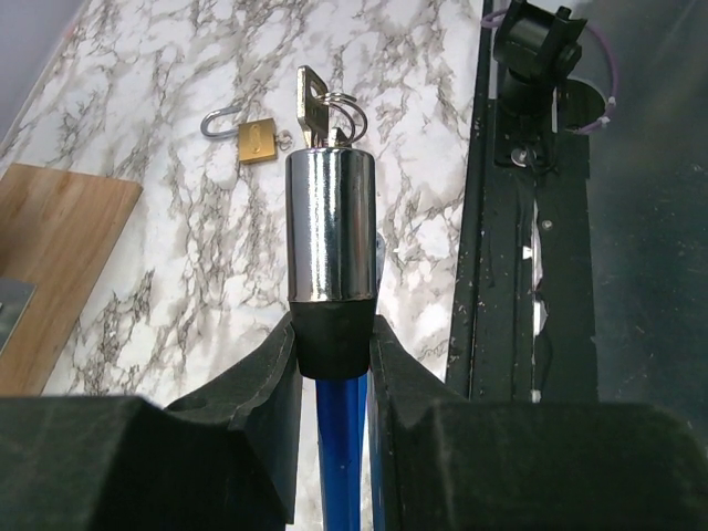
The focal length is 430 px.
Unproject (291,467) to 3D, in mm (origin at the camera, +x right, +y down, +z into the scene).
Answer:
(-17, 52, 114)

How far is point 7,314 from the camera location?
53.3 centimetres

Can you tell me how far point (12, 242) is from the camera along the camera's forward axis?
0.581 m

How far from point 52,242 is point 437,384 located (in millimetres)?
646

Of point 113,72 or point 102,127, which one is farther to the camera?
point 113,72

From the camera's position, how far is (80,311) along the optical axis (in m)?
0.539

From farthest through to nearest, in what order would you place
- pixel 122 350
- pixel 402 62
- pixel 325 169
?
pixel 402 62 > pixel 122 350 > pixel 325 169

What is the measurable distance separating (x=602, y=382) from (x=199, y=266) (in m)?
0.475

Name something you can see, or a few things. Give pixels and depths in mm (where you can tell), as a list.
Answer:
- chrome lock cylinder (329,227): 107 mm
- small silver key (311,102)
- brass padlock (257,137): 598 mm

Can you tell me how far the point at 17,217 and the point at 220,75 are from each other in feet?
1.169

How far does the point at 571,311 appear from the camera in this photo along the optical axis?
1.530 feet

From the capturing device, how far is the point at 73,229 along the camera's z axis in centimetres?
57.7

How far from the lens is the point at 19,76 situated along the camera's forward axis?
708mm

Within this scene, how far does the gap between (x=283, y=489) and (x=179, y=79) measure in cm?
73.2

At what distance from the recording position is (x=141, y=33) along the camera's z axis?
0.740 m

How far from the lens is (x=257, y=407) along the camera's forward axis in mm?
75

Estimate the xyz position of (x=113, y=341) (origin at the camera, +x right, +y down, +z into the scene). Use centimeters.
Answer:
(-29.5, 8.5, 52.0)

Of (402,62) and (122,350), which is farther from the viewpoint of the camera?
(402,62)
